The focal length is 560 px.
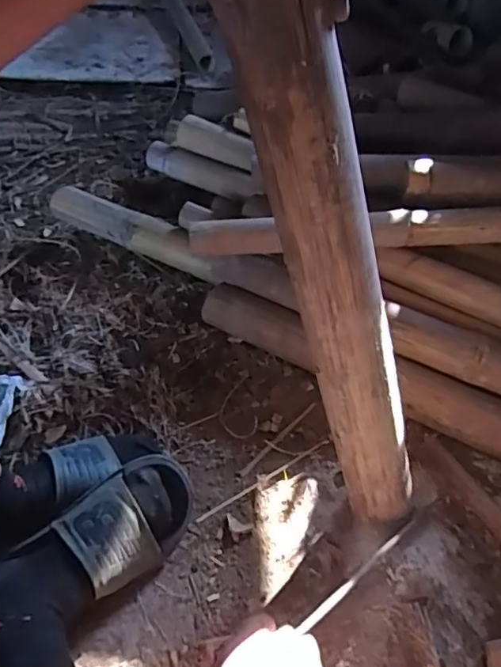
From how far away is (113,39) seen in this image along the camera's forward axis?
1.703m

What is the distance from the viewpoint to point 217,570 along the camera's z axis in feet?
2.171

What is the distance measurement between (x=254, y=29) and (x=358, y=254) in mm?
187

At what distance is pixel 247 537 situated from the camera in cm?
68.8

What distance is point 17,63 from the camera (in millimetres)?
1618

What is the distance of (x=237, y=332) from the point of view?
879mm

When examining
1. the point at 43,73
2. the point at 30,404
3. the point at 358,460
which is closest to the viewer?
the point at 358,460

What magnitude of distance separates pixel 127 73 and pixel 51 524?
139.5 centimetres

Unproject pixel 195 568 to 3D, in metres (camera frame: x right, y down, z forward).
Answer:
(-0.065, 0.276, 0.661)

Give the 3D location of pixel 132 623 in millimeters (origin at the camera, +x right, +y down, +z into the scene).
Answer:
(-128, 314, 613)

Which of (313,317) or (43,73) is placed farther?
(43,73)

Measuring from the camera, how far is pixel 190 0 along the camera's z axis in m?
2.031

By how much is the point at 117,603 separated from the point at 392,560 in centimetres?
31.4

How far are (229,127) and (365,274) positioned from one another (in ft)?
2.380

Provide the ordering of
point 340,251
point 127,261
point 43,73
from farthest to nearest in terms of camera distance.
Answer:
point 43,73, point 127,261, point 340,251

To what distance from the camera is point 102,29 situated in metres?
1.767

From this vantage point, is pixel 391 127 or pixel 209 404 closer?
pixel 209 404

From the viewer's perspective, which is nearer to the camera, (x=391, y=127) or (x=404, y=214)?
(x=404, y=214)

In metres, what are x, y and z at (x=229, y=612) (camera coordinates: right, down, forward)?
(-0.023, 0.311, 0.630)

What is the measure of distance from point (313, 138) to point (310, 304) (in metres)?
0.145

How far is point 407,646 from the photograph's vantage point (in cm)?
57.8

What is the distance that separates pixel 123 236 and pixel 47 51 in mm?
974

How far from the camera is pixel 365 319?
1.612 ft
